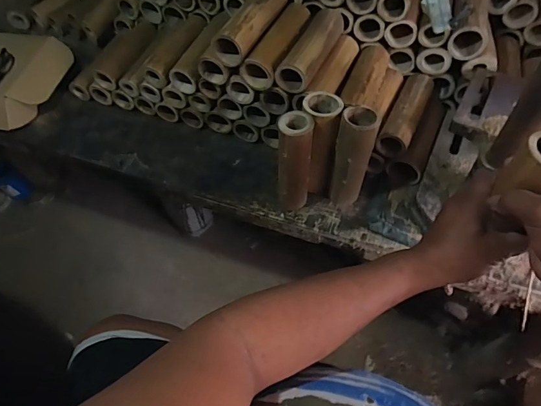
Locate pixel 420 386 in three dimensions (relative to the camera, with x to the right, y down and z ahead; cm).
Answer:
(36.2, 44.5, 100.7)

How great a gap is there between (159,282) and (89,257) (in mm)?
319

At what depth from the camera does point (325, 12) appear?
68.5 cm

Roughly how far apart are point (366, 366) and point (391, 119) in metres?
0.670

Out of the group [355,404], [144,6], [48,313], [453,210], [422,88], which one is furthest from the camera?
[48,313]

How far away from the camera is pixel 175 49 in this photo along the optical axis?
0.738m

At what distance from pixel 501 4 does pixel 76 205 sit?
136.4cm

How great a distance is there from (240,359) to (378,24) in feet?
1.940

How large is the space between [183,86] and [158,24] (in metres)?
0.229

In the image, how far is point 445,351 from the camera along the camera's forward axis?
1050mm

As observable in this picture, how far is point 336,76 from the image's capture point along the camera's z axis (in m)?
0.656

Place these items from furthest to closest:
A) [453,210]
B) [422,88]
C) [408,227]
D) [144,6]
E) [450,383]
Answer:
[450,383] → [144,6] → [422,88] → [408,227] → [453,210]

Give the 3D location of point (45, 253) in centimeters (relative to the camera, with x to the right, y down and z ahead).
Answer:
(-79.0, 17.6, 134.5)

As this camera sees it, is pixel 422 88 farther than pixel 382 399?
Yes

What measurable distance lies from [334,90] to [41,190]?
1179 mm

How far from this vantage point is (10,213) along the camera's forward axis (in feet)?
4.339

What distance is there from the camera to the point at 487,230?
1.431 ft

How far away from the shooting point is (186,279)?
3.838ft

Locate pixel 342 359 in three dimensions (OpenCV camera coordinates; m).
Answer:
(0.175, 0.383, 1.003)

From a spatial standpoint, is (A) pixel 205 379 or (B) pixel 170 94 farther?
(B) pixel 170 94

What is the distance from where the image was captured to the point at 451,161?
0.677 m

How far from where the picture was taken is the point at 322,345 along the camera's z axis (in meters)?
0.395

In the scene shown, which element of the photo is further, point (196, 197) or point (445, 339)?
point (445, 339)
